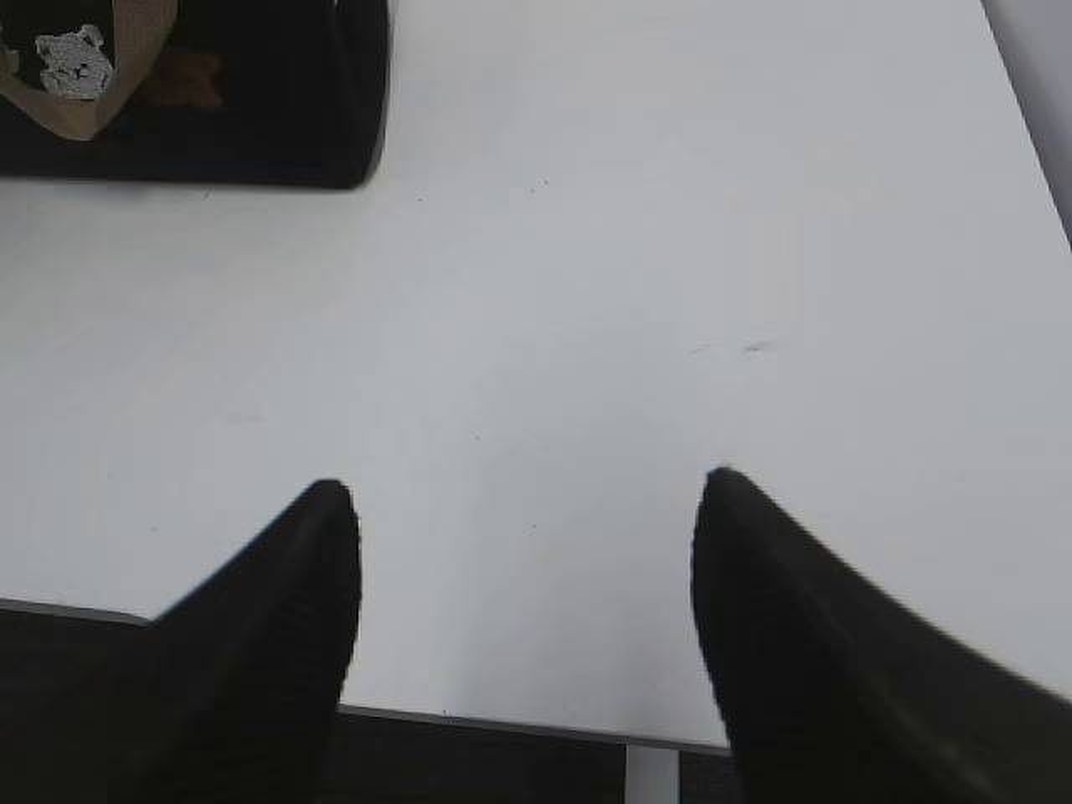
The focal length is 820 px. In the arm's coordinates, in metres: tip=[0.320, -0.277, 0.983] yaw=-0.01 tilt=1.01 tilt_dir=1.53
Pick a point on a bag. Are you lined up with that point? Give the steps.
Bag: pixel (121, 87)
Going straight down, the gripper lands at: (496, 774)
Gap right in the image ≈ -0.171 m
Gap up in the image ≈ 0.265 m
Image right, in the arm's axes = (cos(yaw), sin(yaw)) = (cos(-0.01), sin(-0.01)) = (1.000, -0.010)
Image up, in the arm's axes = (-sin(yaw), cos(yaw)) = (0.010, 1.000)
Move = gap right × image right + gap up × image up = -0.171 × (1.000, -0.010) + 0.265 × (0.010, 1.000) = (-0.168, 0.267) m
New position = tip + move = (0.320, -0.277) + (-0.168, 0.267) = (0.152, -0.010) m
Distance to move = √((-0.168)² + 0.267²) = 0.315 m
Lined up (within 0.02 m)? 0.315 ≥ 0.02, so no
